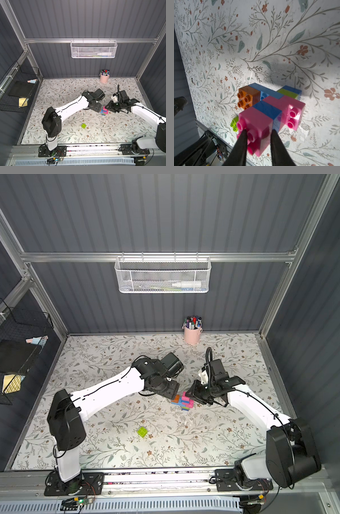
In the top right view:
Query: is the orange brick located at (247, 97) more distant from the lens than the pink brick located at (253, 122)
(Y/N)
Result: Y.
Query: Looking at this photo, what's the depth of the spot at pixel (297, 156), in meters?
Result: 0.198 meters.
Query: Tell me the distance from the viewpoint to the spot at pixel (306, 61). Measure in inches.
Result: 5.8 inches.
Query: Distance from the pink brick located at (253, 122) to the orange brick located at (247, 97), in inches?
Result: 2.1 inches.
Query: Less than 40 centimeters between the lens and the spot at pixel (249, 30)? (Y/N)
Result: Y.
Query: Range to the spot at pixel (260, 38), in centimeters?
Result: 19.4 centimeters.
